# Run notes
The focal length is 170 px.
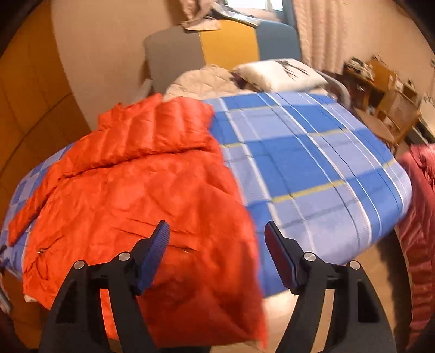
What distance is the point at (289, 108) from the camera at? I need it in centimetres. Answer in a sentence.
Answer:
The photo places the point at (289, 108) at a depth of 45.5 cm.
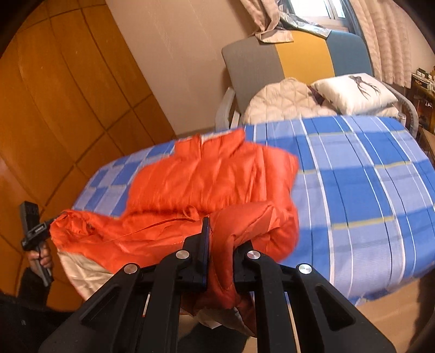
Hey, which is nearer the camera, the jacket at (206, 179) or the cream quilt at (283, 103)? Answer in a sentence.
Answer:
Between the jacket at (206, 179) and the cream quilt at (283, 103), the one that comes first in depth is the jacket.
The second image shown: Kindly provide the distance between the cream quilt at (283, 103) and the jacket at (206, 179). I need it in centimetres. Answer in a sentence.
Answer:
The estimated distance from the jacket at (206, 179) to the cream quilt at (283, 103) is 77.1 cm.
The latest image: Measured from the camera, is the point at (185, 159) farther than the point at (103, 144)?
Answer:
No
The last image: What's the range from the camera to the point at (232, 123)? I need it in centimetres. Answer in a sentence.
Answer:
The z-distance from the camera to the point at (232, 123) is 110.9 cm.
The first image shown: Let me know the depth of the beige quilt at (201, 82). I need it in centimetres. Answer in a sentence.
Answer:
The beige quilt at (201, 82) sits 81.7 cm from the camera.
